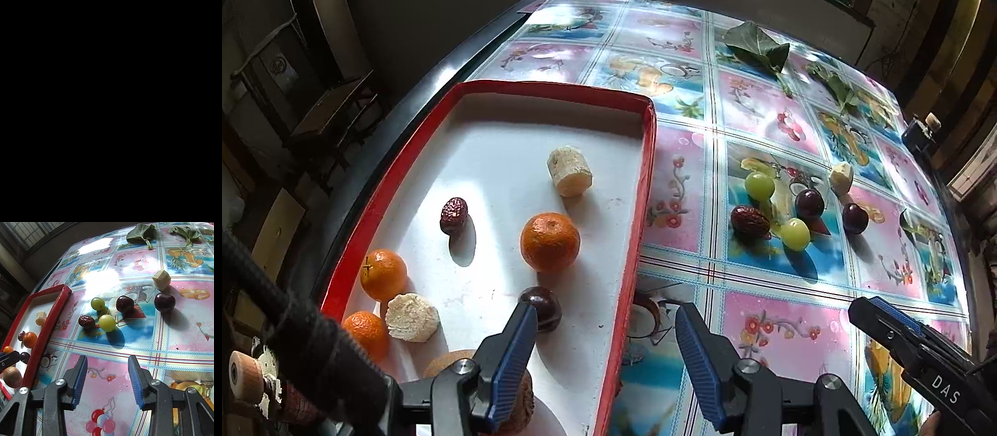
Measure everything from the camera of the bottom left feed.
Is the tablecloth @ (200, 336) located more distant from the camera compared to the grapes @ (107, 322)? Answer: no
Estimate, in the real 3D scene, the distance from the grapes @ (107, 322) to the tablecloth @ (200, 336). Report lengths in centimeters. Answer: Approximately 12.9 centimeters.
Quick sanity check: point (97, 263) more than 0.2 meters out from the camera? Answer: yes
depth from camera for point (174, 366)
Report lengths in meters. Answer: Close to 0.126 meters.
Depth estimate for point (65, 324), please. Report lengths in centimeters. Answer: I'd estimate 24.5 centimeters.
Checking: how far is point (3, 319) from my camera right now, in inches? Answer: Point (3, 319) sits about 53.2 inches away.
